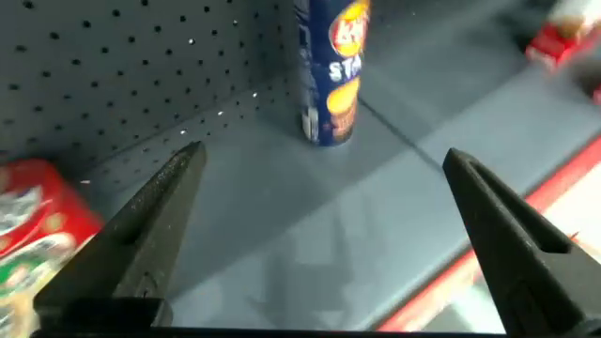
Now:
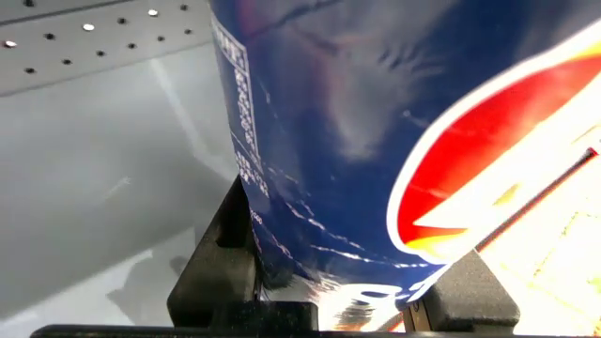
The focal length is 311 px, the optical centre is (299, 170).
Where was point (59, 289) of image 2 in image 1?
[254, 247]
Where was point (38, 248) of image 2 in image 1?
[238, 227]
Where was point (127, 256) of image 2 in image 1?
[283, 227]
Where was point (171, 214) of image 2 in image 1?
[302, 202]
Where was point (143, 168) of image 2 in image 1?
[280, 179]
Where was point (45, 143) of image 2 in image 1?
[227, 174]
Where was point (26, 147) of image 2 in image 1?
[218, 178]
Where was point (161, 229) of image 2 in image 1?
[298, 211]
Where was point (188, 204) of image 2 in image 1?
[310, 195]
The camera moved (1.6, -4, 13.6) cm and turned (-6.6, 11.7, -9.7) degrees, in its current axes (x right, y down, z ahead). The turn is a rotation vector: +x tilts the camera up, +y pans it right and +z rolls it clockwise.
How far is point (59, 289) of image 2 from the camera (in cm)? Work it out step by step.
Same point in image 1: (254, 247)
Lens distortion: small
With the camera's turn undone = (254, 247) rotated by (6.6, -11.7, 9.7) degrees = (178, 199)
Disparity in x = 178 − 59 = 119 px
Pixels from centre = 178 − 299 = -121 px
Depth = (focal length × move right − pixels from centre × move ahead) ÷ disparity = (311 × 1.6 − (-121) × 13.6) ÷ 119 = (497.6 − (-1645.6)) ÷ 119 = 2143.2 ÷ 119 = 18.0 cm
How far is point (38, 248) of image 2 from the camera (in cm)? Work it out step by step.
Same point in image 1: (238, 227)
Lens distortion: small
With the camera's turn undone = (238, 227) rotated by (6.6, -11.7, 9.7) degrees = (163, 176)
Disparity in x = 163 − 38 = 125 px
Pixels from centre = 163 − 299 = -136 px
Depth = (focal length × move right − pixels from centre × move ahead) ÷ disparity = (311 × 1.6 − (-136) × 13.6) ÷ 125 = (497.6 − (-1849.6)) ÷ 125 = 2347.2 ÷ 125 = 18.8 cm
